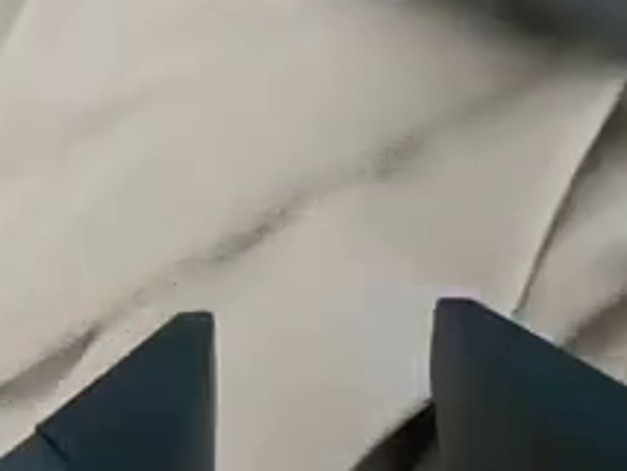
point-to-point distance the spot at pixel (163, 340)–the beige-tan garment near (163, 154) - 10.0 centimeters
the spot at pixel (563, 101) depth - 17.8 centimeters
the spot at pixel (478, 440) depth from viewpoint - 9.3 centimeters
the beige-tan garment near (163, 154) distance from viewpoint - 19.1 centimeters
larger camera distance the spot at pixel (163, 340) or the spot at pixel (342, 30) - the spot at pixel (342, 30)
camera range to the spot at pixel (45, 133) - 18.7 centimeters
